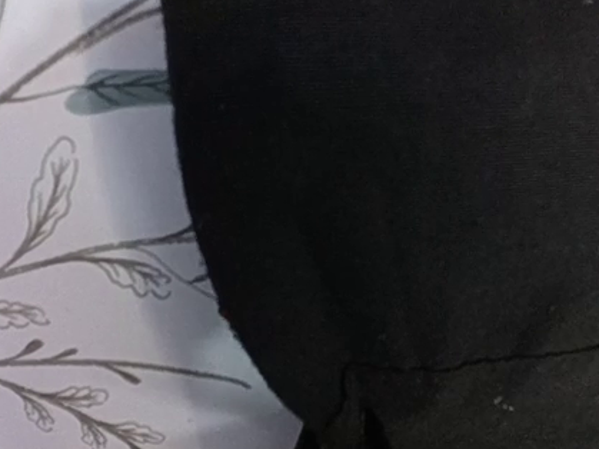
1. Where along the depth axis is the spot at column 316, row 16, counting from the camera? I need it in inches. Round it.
The z-distance from the camera to the spot at column 316, row 16 is 3 inches.
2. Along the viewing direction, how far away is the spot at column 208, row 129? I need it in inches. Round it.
The camera is separated from the spot at column 208, row 129 by 3 inches.
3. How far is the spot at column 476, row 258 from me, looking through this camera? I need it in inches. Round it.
The depth at the spot at column 476, row 258 is 3 inches.
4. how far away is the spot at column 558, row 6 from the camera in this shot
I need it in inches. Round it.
The spot at column 558, row 6 has a depth from the camera of 3 inches.
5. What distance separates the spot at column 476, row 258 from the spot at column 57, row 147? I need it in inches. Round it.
distance from the spot at column 476, row 258 to the spot at column 57, row 147 is roughly 3 inches
